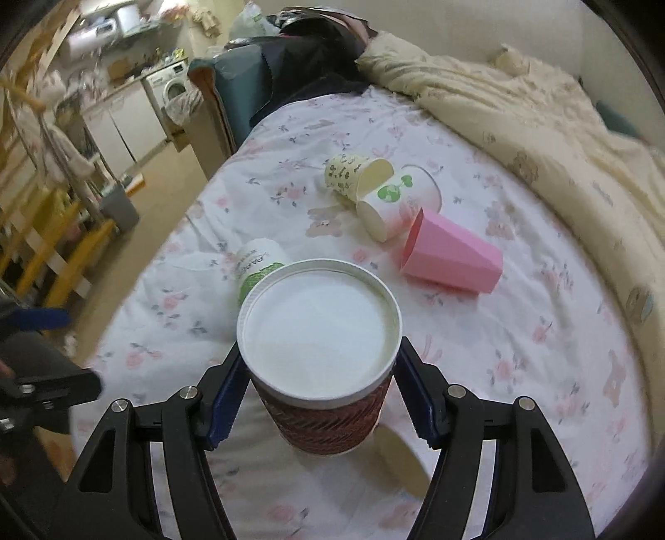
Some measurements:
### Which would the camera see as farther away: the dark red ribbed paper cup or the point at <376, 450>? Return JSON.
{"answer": "point at <376, 450>"}

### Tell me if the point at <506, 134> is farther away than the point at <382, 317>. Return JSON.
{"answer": true}

